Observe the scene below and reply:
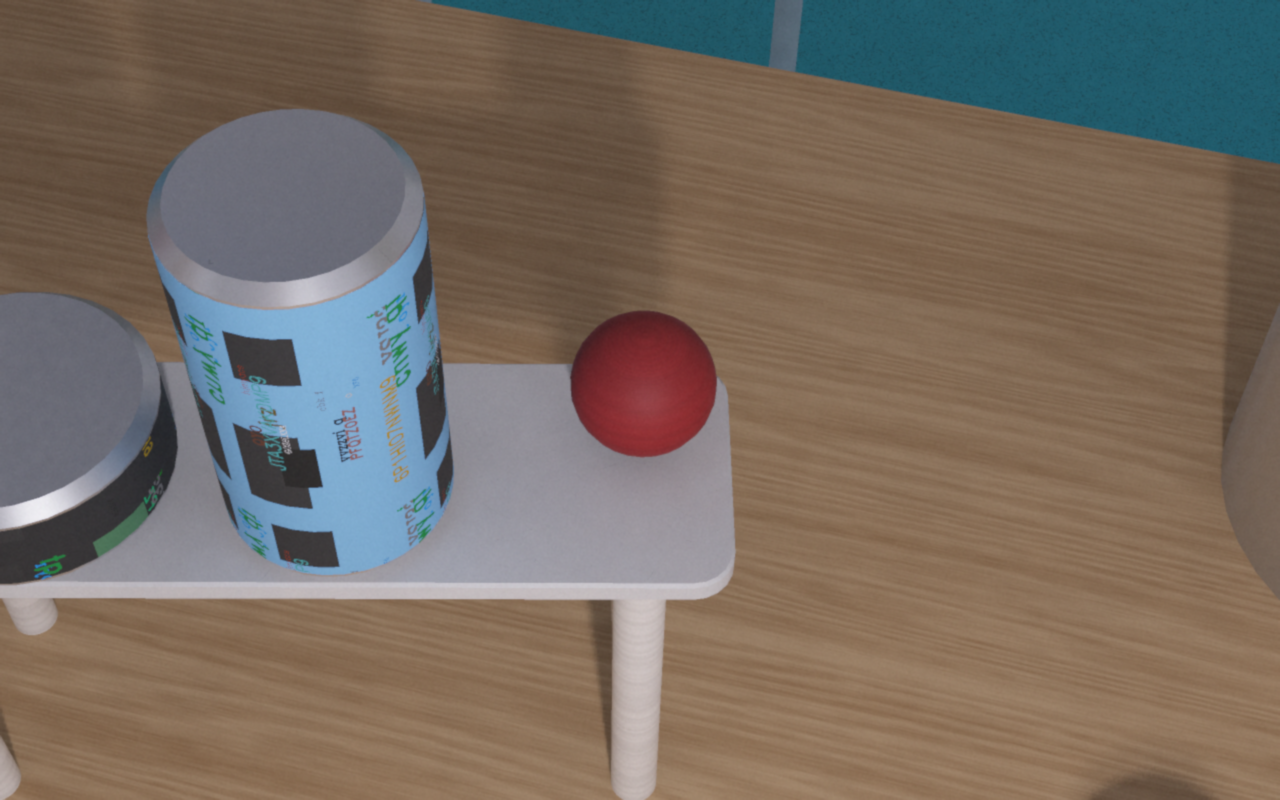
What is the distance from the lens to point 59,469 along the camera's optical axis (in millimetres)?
483

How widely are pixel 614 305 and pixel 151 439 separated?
11.32 inches

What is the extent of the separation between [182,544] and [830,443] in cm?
28.7

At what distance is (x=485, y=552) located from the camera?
511 millimetres

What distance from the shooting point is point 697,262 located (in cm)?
76.9

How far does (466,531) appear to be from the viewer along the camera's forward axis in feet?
1.691

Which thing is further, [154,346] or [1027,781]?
[154,346]

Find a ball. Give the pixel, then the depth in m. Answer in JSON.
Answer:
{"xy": [643, 383], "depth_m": 0.501}

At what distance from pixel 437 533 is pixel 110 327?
11.1cm

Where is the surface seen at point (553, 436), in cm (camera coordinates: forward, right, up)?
(53.7, -2.6, -1.1)

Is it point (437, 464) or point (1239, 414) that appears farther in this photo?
point (1239, 414)

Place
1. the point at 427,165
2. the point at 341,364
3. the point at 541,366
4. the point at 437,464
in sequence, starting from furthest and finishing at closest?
the point at 427,165, the point at 541,366, the point at 437,464, the point at 341,364

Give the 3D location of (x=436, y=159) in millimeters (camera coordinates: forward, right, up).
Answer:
(805, -91, 108)

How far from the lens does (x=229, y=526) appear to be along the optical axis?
0.515m

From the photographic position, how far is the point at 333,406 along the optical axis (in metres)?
0.442

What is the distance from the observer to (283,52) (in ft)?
2.780

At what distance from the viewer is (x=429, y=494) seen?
1.631 ft

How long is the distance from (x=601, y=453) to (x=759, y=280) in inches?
9.72
